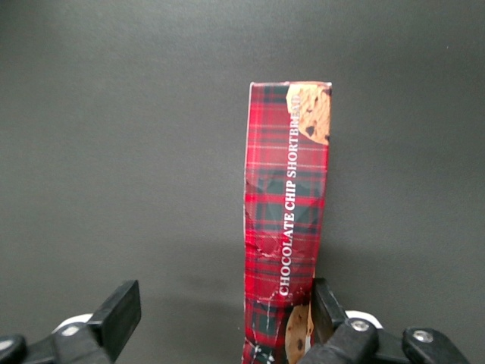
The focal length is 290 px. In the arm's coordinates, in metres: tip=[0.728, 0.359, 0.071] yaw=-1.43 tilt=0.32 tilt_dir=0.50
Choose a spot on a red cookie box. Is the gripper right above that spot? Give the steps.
Red cookie box: pixel (286, 227)
Going straight down, the gripper lands at: (232, 270)
Offset right in the picture ≈ 0.034 m
Offset up in the picture ≈ 0.029 m
Picture right, in the arm's axes = (cos(yaw), sin(yaw)) = (cos(-1.43), sin(-1.43)) = (0.140, -0.990)
Picture up, in the arm's axes = (-sin(yaw), cos(yaw)) = (0.990, 0.140)
Move = offset right × picture right + offset up × picture up = 0.034 × (0.140, -0.990) + 0.029 × (0.990, 0.140) = (0.033, -0.030) m
Goal = tip + move = (0.728, 0.359) + (0.033, -0.030) = (0.761, 0.329) m
Length of the move = √(0.033² + (-0.030)²) = 0.045 m
Lined up (within 0.02 m)? 0.045 ≥ 0.02, so no
